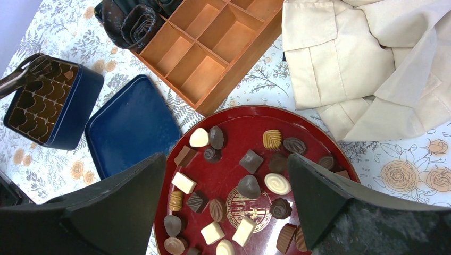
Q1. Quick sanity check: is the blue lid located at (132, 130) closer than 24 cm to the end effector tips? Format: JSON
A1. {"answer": false}

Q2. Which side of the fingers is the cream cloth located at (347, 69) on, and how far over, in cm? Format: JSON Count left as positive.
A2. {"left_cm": -15.6}

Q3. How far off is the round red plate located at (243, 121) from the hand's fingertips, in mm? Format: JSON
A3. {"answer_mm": 221}

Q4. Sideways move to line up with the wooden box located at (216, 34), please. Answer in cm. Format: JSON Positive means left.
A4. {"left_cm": 1.9}

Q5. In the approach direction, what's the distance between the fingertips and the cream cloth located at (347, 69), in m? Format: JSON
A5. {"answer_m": 0.171}

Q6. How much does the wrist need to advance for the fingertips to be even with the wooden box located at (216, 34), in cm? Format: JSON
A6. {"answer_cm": 31.2}

